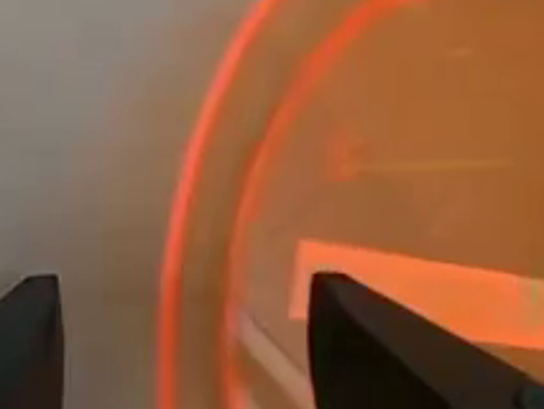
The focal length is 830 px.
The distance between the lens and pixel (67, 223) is 4.5in.
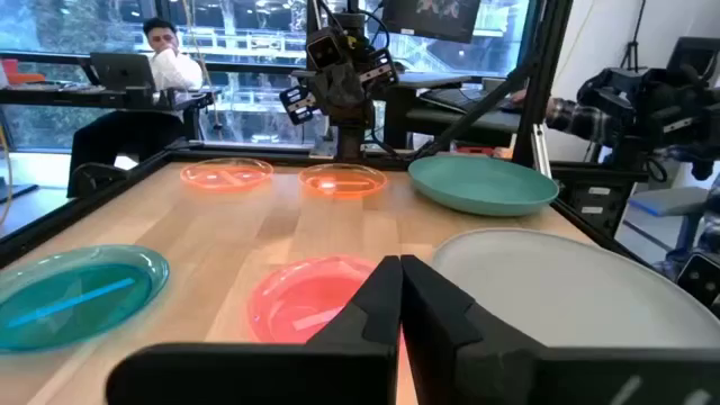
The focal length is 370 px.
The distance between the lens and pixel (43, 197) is 103.6in.
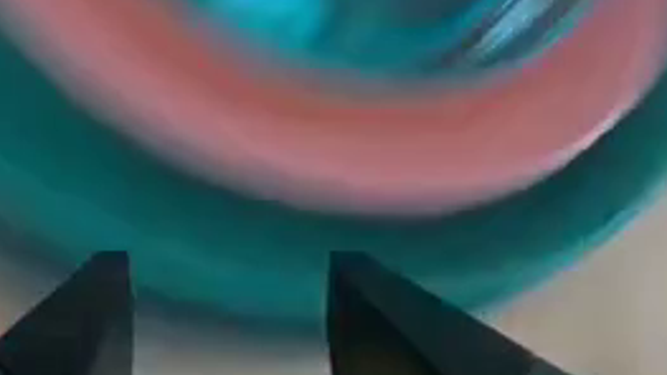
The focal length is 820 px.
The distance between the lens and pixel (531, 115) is 8.7in.
